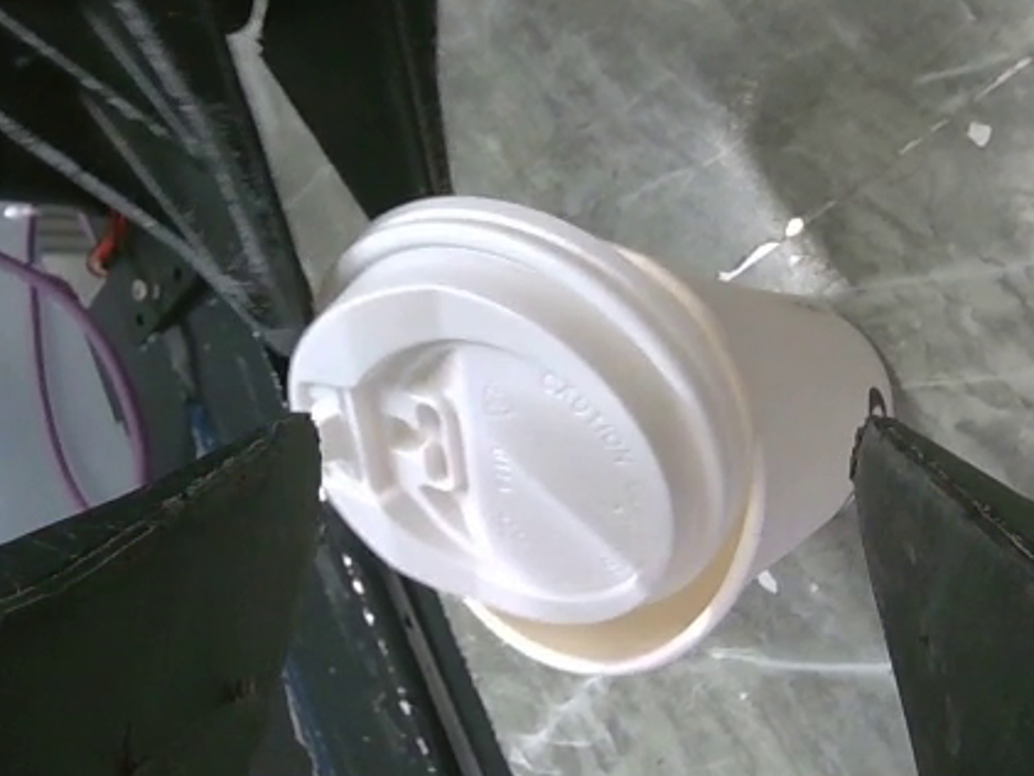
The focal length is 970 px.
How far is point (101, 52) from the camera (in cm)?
16.7
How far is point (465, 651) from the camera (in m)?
0.36
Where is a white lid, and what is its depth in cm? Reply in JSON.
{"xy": [531, 413], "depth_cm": 15.7}
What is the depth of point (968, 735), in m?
0.10
